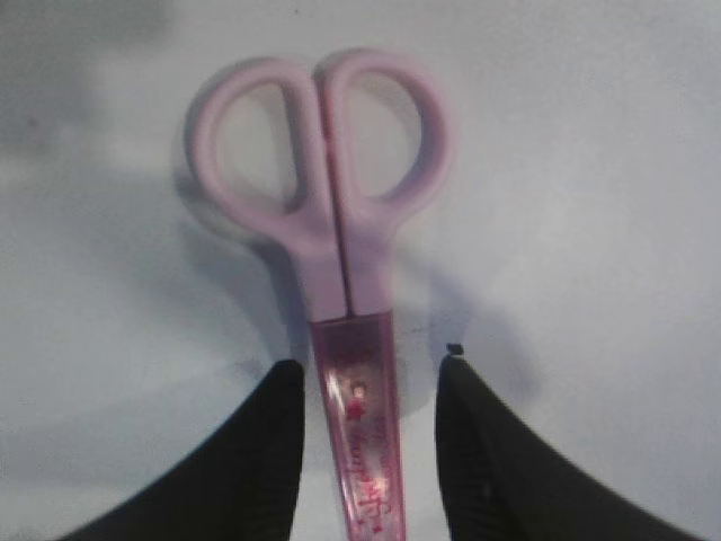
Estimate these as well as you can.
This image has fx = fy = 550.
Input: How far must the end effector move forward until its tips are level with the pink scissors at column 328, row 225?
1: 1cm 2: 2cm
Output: 1
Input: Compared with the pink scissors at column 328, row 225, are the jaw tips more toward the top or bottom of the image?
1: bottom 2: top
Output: 1
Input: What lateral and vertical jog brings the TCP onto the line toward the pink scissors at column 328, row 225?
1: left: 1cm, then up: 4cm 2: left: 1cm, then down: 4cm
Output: 1
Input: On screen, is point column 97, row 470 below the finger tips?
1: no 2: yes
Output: 2
